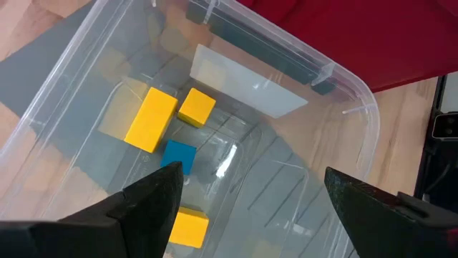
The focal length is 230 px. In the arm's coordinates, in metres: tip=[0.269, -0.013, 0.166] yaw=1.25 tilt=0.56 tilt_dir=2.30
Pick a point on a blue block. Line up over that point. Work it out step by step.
Blue block: at (180, 153)
Going straight down, the gripper lands at: (196, 165)
Gap right in the image ≈ -0.021 m
Gap up in the image ≈ 0.014 m
Image right, in the arm's axes = (cos(yaw), sin(yaw)) = (cos(1.25), sin(1.25)) = (0.315, 0.949)
Image up, in the arm's axes = (-sin(yaw), cos(yaw)) = (-0.949, 0.315)
Move = gap right · image right + gap up · image up = -0.021 · (0.315, 0.949) + 0.014 · (-0.949, 0.315) = (-0.020, -0.016) m
Goal = tip + move = (0.269, -0.013) + (-0.020, -0.016) = (0.249, -0.029) m
Length of the move = √((-0.020)² + (-0.016)²) = 0.026 m
Lined up before moving (within 0.02 m)? 0.026 ≥ 0.02, so no
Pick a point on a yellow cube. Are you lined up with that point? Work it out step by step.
Yellow cube: at (197, 104)
Going straight down, the gripper lands at: (196, 165)
Gap right in the image ≈ -0.005 m
Gap up in the image ≈ 0.065 m
Image right, in the arm's axes = (cos(yaw), sin(yaw)) = (cos(1.25), sin(1.25)) = (0.315, 0.949)
Image up, in the arm's axes = (-sin(yaw), cos(yaw)) = (-0.949, 0.315)
Move = gap right · image right + gap up · image up = -0.005 · (0.315, 0.949) + 0.065 · (-0.949, 0.315) = (-0.063, 0.016) m
Goal = tip + move = (0.269, -0.013) + (-0.063, 0.016) = (0.206, 0.003) m
Length of the move = √((-0.063)² + 0.016²) = 0.065 m
Lined up (within 0.02 m)? 0.065 ≥ 0.02, so no
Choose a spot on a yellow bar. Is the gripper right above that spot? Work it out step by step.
Yellow bar: at (147, 130)
Going straight down, the gripper lands at: (196, 165)
Gap right in the image ≈ -0.056 m
Gap up in the image ≈ 0.036 m
Image right, in the arm's axes = (cos(yaw), sin(yaw)) = (cos(1.25), sin(1.25)) = (0.315, 0.949)
Image up, in the arm's axes = (-sin(yaw), cos(yaw)) = (-0.949, 0.315)
Move = gap right · image right + gap up · image up = -0.056 · (0.315, 0.949) + 0.036 · (-0.949, 0.315) = (-0.052, -0.042) m
Goal = tip + move = (0.269, -0.013) + (-0.052, -0.042) = (0.217, -0.055) m
Length of the move = √((-0.052)² + (-0.042)²) = 0.067 m
Lined up (within 0.02 m)? 0.067 ≥ 0.02, so no
